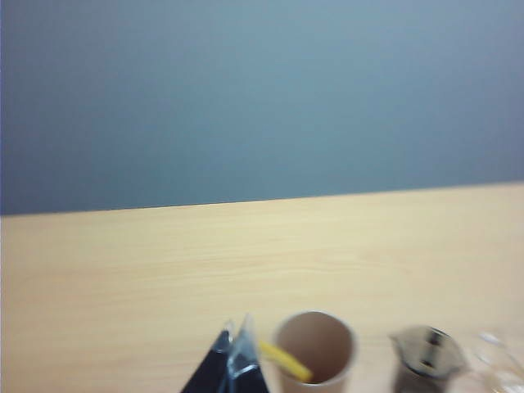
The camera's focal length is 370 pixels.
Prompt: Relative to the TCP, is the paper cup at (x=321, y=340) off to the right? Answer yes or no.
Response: Yes.

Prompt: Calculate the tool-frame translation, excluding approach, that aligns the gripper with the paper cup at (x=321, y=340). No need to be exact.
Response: Right by 6 centimeters; down by 21 centimeters.

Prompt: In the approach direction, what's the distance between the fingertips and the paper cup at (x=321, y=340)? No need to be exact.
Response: 18 centimeters.

